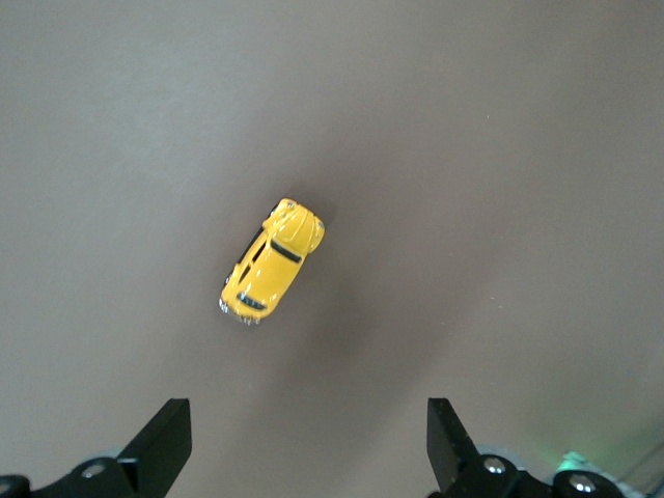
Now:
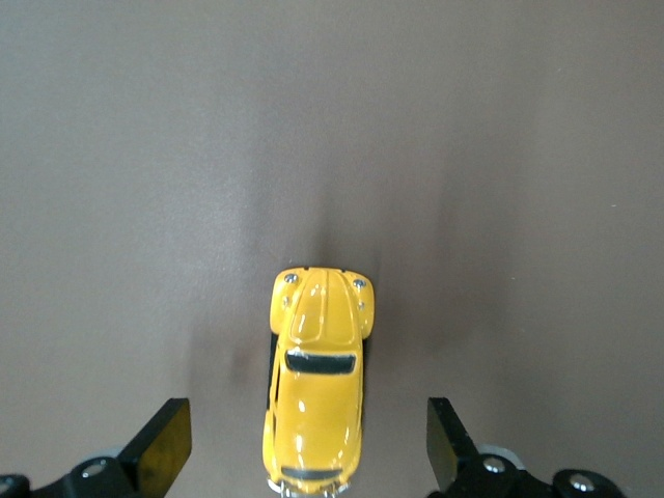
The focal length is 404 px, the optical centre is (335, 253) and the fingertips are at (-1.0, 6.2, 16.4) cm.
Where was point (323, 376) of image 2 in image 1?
[284, 258]
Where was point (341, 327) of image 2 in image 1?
[302, 241]
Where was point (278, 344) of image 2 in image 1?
[266, 232]
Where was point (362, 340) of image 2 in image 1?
[307, 253]
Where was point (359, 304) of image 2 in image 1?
[315, 235]
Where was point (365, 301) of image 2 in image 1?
[318, 235]
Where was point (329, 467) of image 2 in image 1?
[261, 302]
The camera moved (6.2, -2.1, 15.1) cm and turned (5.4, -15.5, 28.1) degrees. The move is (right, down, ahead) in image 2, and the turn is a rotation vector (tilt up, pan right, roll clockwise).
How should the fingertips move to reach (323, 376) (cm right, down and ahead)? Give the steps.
Same point in image 1: (284, 258)
Lens distortion: small
With the camera's turn undone = (284, 258) rotated by (-5.4, 15.5, -28.1) degrees = (408, 292)
Parallax in x = 408 − 323 = 85 px
Pixels from centre = 408 − 335 = 73 px
Depth = (focal length × move right − pixels from centre × move ahead) / parallax = (404 × 6.2 − 73 × 15.1) / 85 = (2504.8 − 1102.3) / 85 = 1402.5 / 85 = 16.5 cm
Right of the camera = (x − centre x) × depth / focal length = (323 − 335) × 16.5 / 404 = -0.5 cm
Down from the camera = (y − centre y) × depth / focal length = (376 − 253) × 16.5 / 404 = 5.0 cm
From the fingertips = (right, down, depth) − fingertips = (-0.5, 5.0, 16.5) − (-1.0, 6.2, 16.4) = (0.5, -1.2, 0.1) cm
Would the fingertips close on that exact spot? maybe
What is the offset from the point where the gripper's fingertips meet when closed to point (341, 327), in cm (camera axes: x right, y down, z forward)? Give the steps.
Same point in image 1: (302, 241)
Lens distortion: small
With the camera's turn undone = (302, 241) rotated by (-5.4, 15.5, -28.1) degrees = (416, 268)
Parallax in x = 416 − 341 = 75 px
Pixels from centre = 416 − 335 = 81 px
Depth = (focal length × move right − pixels from centre × move ahead) / parallax = (404 × 6.2 − 81 × 15.1) / 75 = (2504.8 − 1223.1) / 75 = 1281.7 / 75 = 17.1 cm
Right of the camera = (x − centre x) × depth / focal length = (341 − 335) × 17.1 / 404 = 0.3 cm
Down from the camera = (y − centre y) × depth / focal length = (327 − 253) × 17.1 / 404 = 3.1 cm
From the fingertips = (right, down, depth) − fingertips = (0.3, 3.1, 17.1) − (-1.0, 6.2, 16.4) = (1.3, -3.1, 0.7) cm
Would the fingertips close on that exact spot? no
